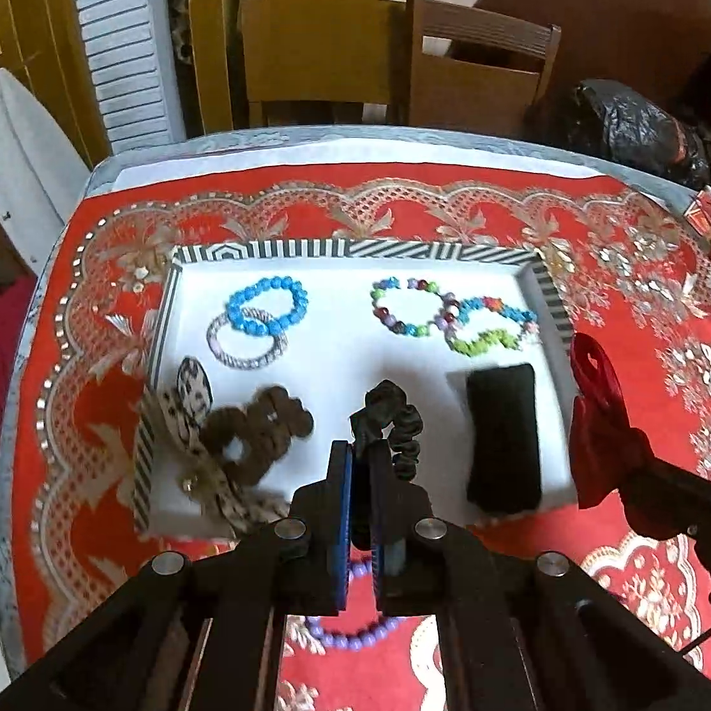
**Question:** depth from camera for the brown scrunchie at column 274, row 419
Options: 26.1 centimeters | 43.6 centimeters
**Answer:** 26.1 centimeters

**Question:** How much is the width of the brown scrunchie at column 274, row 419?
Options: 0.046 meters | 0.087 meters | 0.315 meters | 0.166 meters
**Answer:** 0.046 meters

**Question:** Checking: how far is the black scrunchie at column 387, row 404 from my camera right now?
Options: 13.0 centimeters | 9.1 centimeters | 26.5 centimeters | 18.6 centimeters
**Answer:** 13.0 centimeters

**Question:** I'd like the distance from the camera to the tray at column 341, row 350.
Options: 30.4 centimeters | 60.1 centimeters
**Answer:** 30.4 centimeters

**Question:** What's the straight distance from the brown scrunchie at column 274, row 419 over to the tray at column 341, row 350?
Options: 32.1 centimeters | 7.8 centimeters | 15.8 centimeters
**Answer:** 7.8 centimeters

